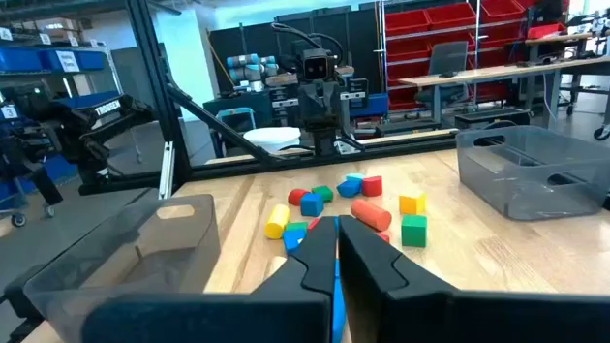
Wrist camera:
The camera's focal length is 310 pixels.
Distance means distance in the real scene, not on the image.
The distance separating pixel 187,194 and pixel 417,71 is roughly 358.1 cm.
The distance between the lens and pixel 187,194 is 70.3 cm.
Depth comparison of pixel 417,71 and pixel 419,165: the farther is pixel 417,71.
